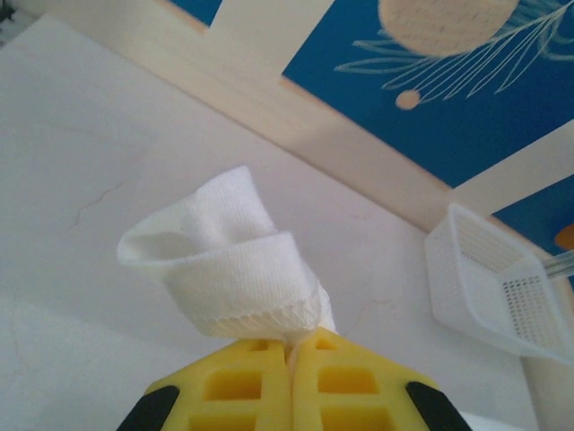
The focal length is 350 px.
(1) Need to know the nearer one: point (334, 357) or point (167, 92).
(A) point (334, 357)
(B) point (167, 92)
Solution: A
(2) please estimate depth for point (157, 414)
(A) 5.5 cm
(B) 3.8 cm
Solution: A
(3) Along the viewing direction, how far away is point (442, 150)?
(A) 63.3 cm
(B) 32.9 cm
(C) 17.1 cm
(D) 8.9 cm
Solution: A
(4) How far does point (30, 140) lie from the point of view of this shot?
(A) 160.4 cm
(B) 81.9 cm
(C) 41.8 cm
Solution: C
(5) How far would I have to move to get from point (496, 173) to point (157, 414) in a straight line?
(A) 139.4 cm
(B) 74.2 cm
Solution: B
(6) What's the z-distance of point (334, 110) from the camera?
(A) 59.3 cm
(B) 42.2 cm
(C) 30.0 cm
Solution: A
